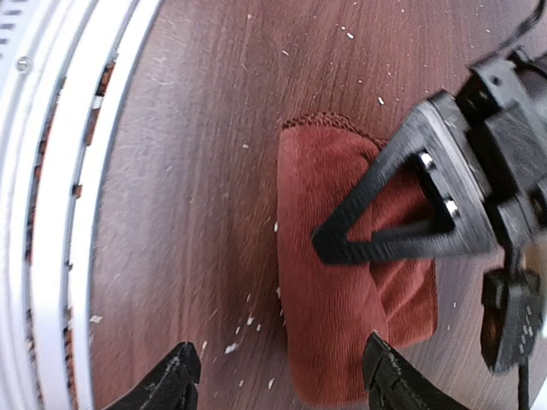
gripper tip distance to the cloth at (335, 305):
4.9 cm
